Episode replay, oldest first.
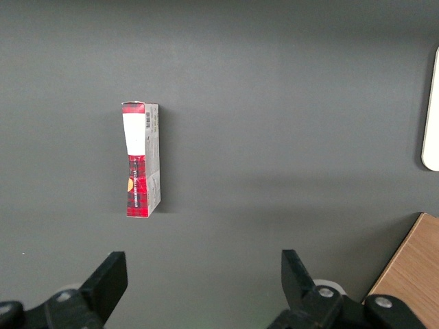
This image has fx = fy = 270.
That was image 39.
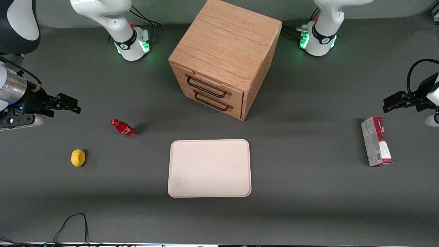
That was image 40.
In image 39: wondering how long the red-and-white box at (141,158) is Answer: 20.8 cm
